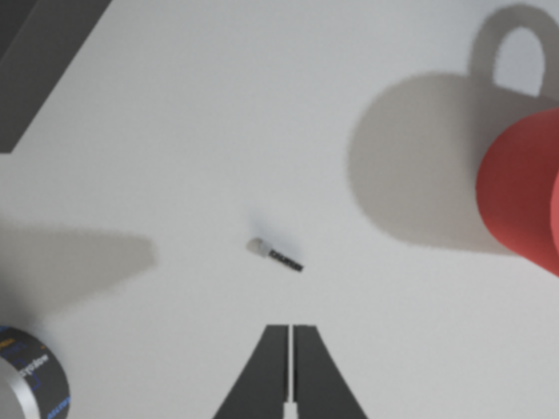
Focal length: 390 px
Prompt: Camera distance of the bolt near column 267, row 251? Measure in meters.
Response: 0.216 m

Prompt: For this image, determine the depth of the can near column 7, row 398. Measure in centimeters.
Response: 22.5 cm

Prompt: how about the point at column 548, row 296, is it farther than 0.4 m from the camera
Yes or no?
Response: No

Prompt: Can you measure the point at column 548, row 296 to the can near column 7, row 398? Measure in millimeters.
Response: 301 mm

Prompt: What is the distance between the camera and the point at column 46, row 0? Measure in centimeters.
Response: 18.7 cm

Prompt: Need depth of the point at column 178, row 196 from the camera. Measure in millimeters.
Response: 230 mm

